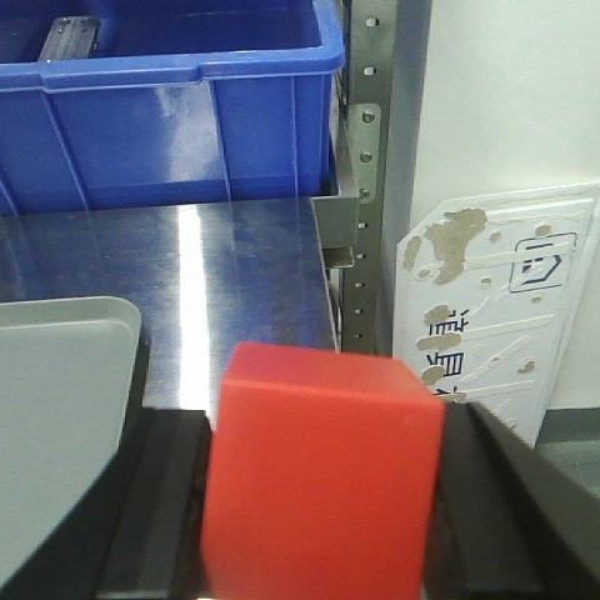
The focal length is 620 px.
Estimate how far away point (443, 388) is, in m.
1.097
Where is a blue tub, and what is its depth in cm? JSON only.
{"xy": [199, 103], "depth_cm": 51.2}
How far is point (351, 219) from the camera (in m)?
0.633
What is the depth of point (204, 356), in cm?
42.9
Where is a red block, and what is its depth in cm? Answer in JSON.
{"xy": [324, 461], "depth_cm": 8.6}
